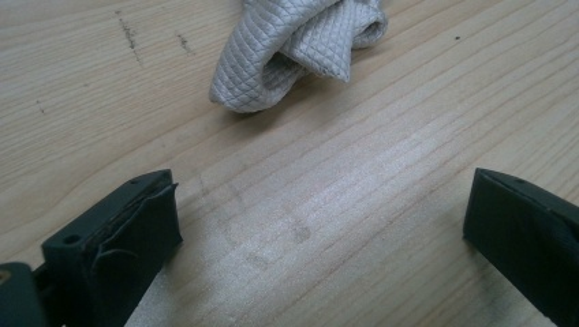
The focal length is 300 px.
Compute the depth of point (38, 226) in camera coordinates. 9.6 cm
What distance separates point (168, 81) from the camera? 12.3 cm
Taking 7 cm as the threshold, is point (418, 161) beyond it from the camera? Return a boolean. True
